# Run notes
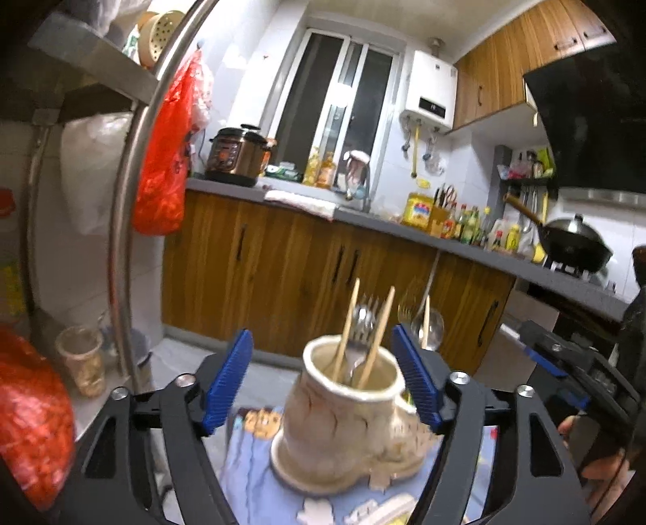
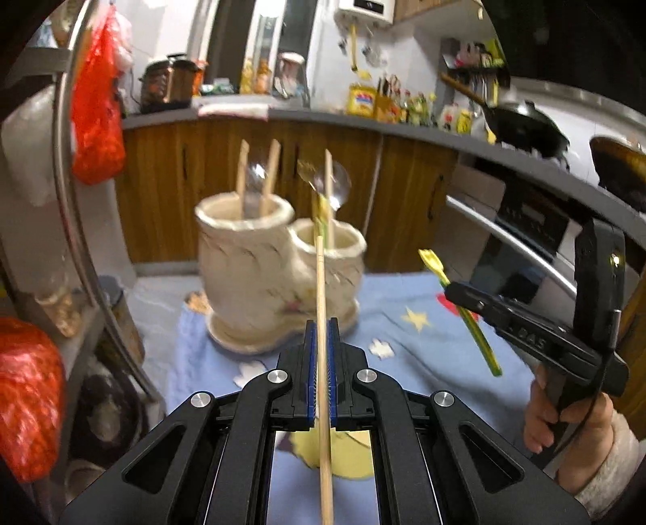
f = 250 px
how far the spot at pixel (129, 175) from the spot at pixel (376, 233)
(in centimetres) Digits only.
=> 113.4
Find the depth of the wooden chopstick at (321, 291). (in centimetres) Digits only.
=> 14.5
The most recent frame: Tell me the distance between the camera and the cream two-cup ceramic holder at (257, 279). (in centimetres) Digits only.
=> 19.8
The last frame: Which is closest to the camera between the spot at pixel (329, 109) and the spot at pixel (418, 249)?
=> spot at pixel (418, 249)
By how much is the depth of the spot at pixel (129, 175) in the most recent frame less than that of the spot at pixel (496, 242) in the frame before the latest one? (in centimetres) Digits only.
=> 36.1
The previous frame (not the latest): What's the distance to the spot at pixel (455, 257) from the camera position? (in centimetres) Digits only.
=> 88.8
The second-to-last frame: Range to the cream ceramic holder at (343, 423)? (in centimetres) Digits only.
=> 14.9
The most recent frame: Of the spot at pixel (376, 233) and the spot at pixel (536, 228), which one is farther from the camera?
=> spot at pixel (376, 233)
